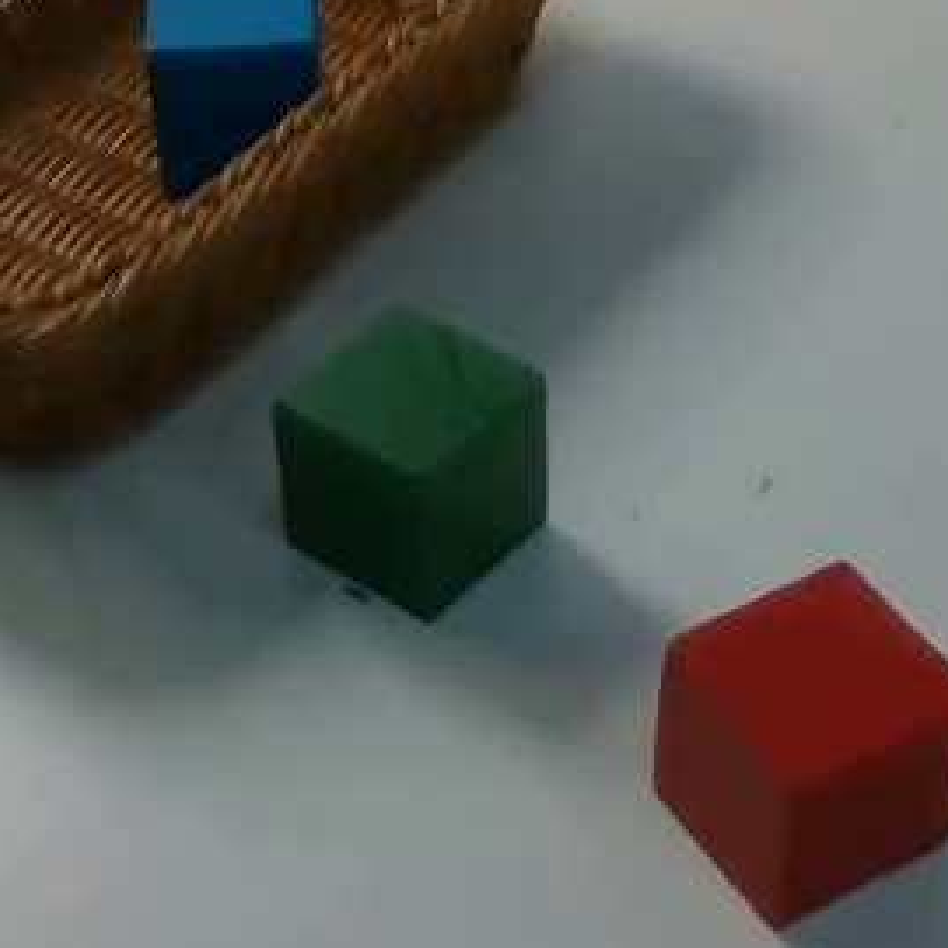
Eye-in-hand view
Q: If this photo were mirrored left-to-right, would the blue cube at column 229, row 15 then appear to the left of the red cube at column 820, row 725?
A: no
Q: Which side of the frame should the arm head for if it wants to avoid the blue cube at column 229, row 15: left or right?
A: right
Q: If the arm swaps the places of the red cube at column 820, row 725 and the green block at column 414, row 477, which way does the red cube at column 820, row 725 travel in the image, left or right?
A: left
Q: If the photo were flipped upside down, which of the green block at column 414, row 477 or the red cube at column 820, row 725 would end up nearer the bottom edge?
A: the green block
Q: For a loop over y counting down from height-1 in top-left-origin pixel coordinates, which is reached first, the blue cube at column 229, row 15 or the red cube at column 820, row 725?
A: the red cube
